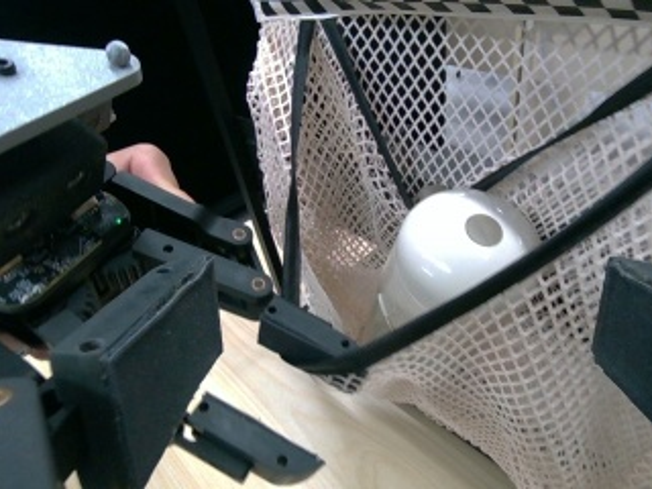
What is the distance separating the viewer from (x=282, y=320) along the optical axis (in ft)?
0.494

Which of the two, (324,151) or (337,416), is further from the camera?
(337,416)

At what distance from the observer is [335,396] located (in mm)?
400

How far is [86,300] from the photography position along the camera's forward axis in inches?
5.73

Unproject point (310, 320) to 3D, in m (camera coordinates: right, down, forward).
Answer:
(-0.005, 0.026, 0.152)

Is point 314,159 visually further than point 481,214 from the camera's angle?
Yes

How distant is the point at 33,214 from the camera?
5.21 inches

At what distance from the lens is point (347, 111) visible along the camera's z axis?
0.723 ft

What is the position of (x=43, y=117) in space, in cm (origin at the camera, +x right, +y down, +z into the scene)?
(-6.6, -3.0, 10.9)

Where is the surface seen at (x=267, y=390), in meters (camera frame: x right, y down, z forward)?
(-0.053, 0.136, 0.419)

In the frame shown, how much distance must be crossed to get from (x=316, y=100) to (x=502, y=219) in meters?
0.109

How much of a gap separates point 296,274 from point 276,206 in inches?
2.72

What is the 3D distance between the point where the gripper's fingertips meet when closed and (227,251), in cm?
7.5

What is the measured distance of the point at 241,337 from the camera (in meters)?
0.475

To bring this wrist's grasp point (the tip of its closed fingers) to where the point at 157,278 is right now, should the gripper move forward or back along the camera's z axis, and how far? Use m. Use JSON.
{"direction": "back", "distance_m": 0.027}

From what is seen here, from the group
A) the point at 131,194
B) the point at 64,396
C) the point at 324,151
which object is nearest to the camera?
the point at 64,396

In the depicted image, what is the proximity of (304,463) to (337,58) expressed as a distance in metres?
0.171

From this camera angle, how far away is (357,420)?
1.238 ft

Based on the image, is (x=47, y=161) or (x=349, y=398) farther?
(x=349, y=398)

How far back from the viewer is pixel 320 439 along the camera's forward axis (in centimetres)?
37.2

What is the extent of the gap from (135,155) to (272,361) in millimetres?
306

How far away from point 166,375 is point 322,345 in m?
0.078

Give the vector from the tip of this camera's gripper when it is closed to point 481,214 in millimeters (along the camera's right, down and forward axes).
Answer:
(44, -18, 61)

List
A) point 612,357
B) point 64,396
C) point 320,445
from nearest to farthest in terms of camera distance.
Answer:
point 64,396
point 612,357
point 320,445

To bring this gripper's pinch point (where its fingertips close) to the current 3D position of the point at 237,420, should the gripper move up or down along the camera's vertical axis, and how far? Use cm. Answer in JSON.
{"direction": "down", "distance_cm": 4.3}

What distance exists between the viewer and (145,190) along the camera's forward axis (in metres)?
0.163
